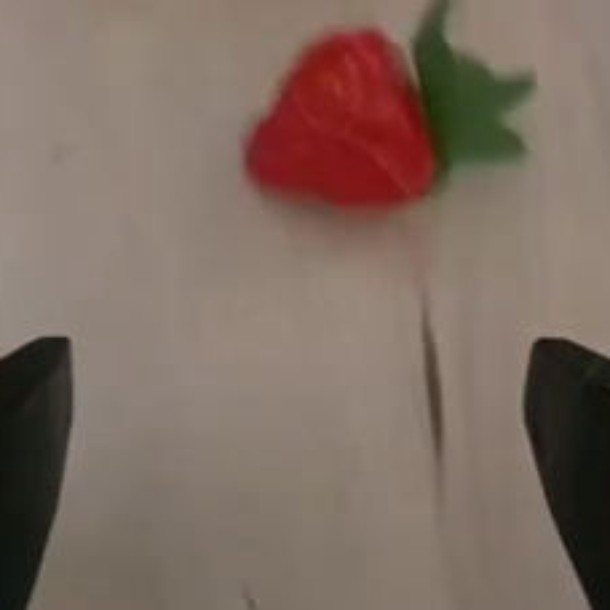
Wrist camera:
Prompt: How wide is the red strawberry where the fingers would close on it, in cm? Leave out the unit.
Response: 2.7

